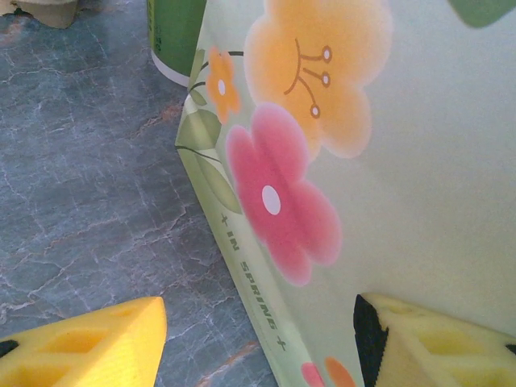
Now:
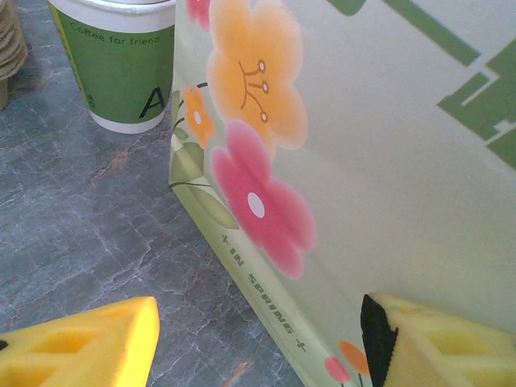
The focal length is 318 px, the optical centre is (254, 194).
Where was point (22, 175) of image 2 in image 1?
[74, 105]
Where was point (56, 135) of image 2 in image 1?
[113, 69]
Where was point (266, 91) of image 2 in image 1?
moved
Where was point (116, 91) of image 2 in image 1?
[188, 42]
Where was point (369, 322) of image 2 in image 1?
on the gripper
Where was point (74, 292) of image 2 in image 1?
[106, 238]
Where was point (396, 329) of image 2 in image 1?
on the gripper
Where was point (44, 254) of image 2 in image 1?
[84, 193]
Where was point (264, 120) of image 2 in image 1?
moved
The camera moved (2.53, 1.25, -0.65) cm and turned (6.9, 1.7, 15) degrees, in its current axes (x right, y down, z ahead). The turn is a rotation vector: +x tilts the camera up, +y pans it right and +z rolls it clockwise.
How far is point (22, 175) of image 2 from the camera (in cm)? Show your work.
Same point in image 1: (74, 105)
Lens distortion: small
With the camera's turn undone = (74, 105) rotated by (-6.9, -1.7, -15) degrees = (53, 194)
Parallax in x = 53 - 22 = 31 px
Pixels from centre = 53 - 254 = -201 px
Depth = (focal length * move right - pixels from centre * move ahead) / parallax = (318 * 2.53 - (-201) * (-0.65)) / 31 = (804.54 - 130.65) / 31 = 673.89 / 31 = 21.7 cm
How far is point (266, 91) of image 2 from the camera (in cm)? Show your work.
Same point in image 1: it moved, so can't triangulate
Depth ~ 10.3 cm
